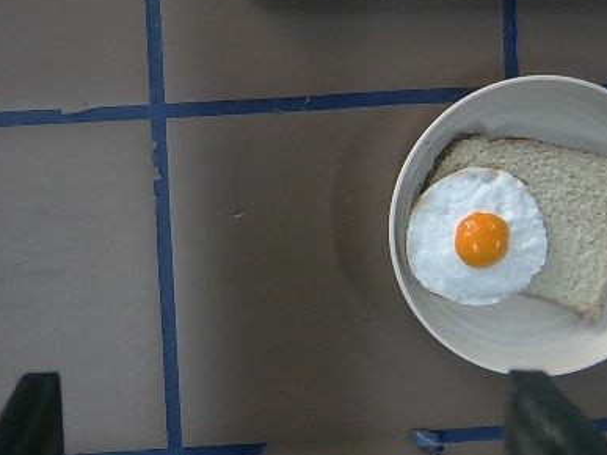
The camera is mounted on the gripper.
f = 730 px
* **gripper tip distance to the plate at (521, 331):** 39.6 cm
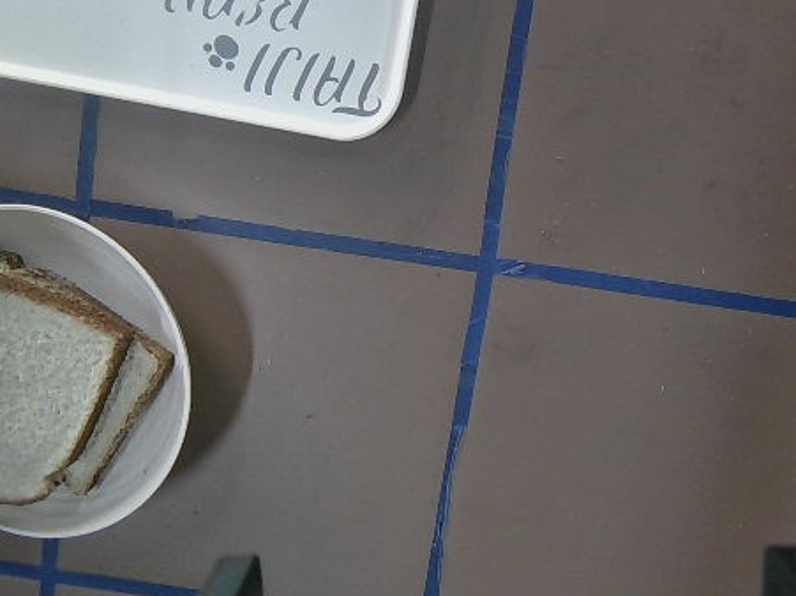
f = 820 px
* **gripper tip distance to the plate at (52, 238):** 42.0 cm
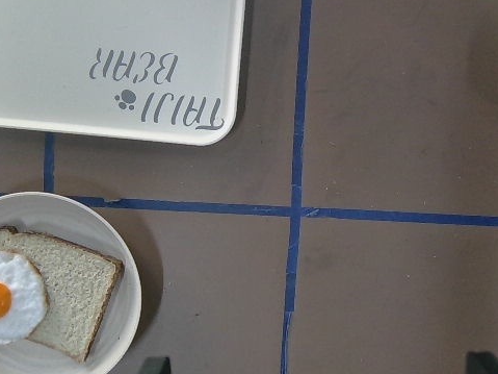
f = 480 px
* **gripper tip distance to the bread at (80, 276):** 36.6 cm
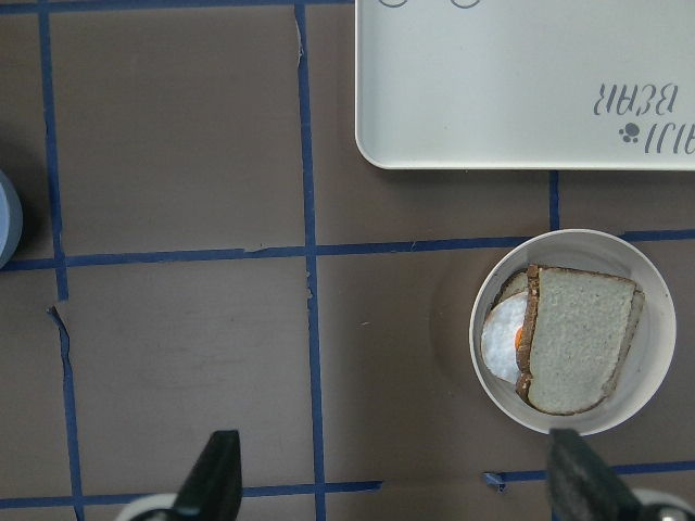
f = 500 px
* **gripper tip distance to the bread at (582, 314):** 36.9 cm
